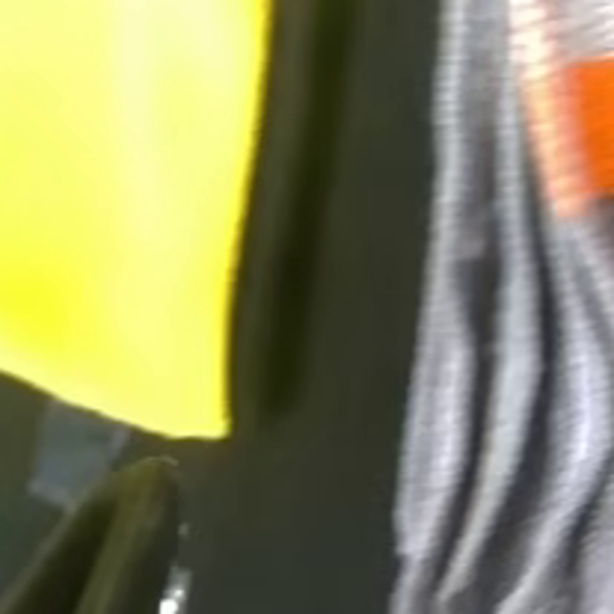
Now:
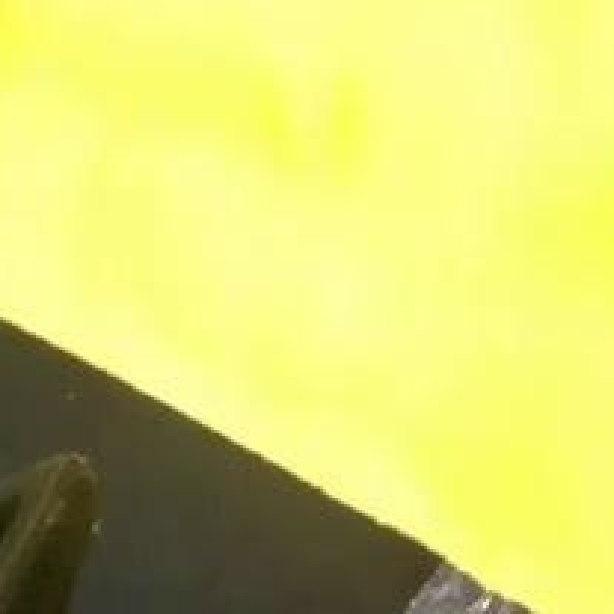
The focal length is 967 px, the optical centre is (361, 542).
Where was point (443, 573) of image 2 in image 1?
[54, 402]
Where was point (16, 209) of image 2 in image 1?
out of view
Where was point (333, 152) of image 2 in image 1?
out of view
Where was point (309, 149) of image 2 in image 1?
out of view
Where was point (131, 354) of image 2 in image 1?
out of view
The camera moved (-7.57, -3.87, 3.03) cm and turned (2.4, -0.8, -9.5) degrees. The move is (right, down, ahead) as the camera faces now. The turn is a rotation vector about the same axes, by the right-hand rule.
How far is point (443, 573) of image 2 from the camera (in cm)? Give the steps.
Match in image 1: (54, 402)
Lens distortion: small
Without the rotation = (54, 402) rotated by (-2.4, 0.8, 9.5) degrees = (94, 396)
Disparity in x = 94 - 443 = -349 px
Pixels from centre = 94 - 361 = -267 px
Depth = (focal length * move right - pixels from centre * move ahead) / disparity = (967 * (-7.57) - (-267) * 3.03) / (-349) = (-7320.19 - (-809.01)) / (-349) = -6511.18 / (-349) = 18.7 cm
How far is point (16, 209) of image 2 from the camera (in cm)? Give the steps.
Match in image 1: out of view, so can't triangulate
Estimated depth ~ 20.1 cm
